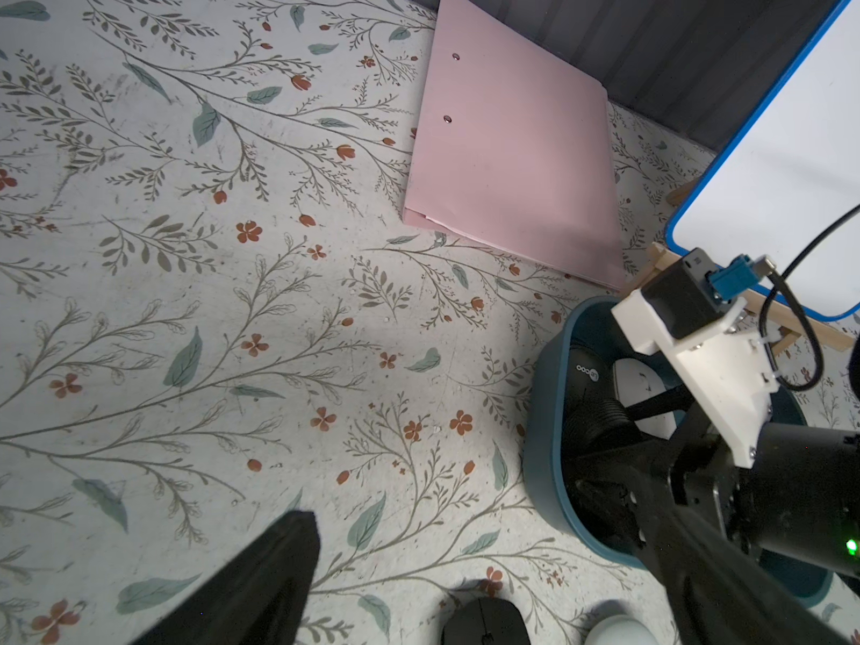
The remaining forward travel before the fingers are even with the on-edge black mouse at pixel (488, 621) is 0.051 m.
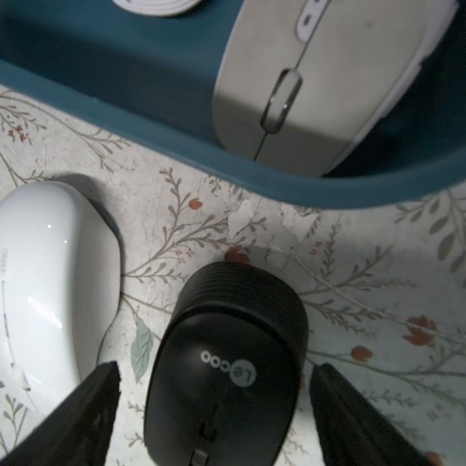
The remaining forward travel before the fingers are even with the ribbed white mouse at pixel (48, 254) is 0.037 m.
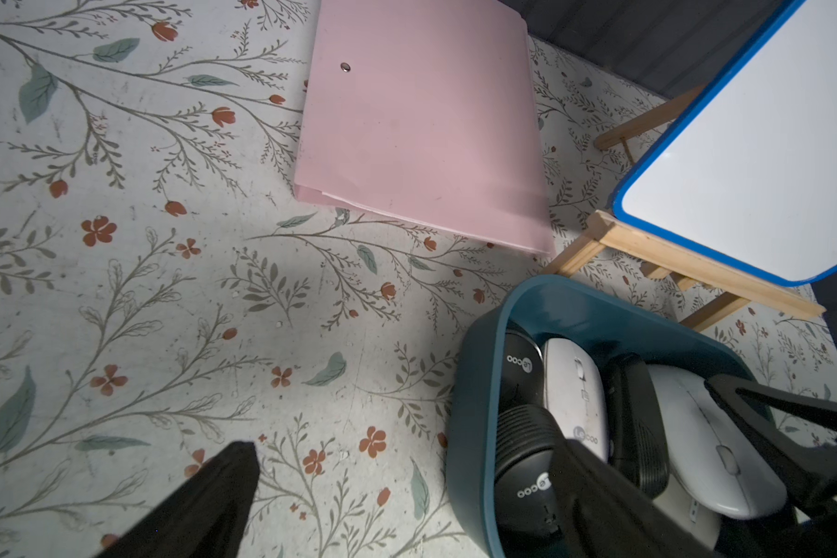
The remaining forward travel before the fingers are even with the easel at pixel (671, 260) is 0.133 m.
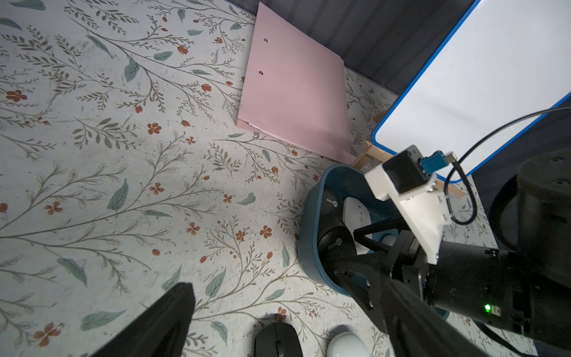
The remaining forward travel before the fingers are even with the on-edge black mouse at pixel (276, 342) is 0.055 m.
